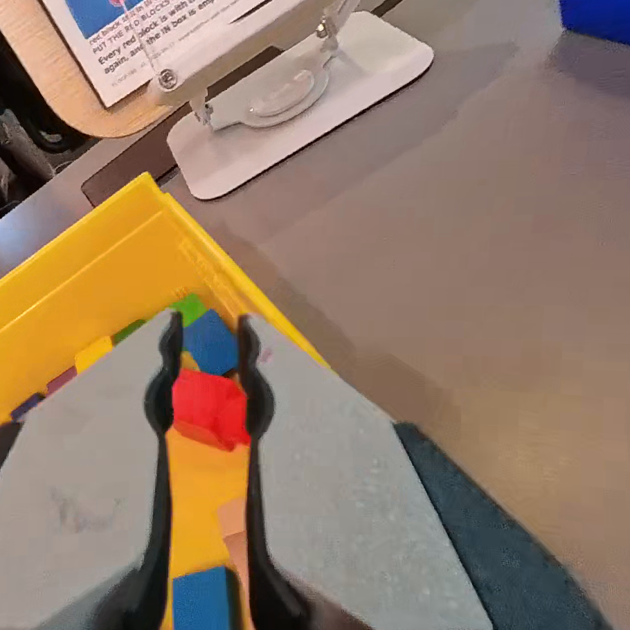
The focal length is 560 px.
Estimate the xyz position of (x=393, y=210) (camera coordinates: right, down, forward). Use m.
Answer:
(0.048, -0.068, 0.400)

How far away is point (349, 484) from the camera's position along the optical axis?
3.29 inches

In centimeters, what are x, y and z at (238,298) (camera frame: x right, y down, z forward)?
(-3.9, -0.7, 26.7)

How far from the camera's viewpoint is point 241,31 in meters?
0.369

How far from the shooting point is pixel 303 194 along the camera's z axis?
17.47 inches

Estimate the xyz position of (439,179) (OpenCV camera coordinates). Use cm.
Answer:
(7.7, -8.7, 40.4)

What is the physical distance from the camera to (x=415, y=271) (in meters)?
0.358

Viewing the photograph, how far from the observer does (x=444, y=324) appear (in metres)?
0.327

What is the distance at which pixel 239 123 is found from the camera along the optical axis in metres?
0.541

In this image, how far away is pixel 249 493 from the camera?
0.080 metres

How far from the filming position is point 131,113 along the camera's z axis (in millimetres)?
379

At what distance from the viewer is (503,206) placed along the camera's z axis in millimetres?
369
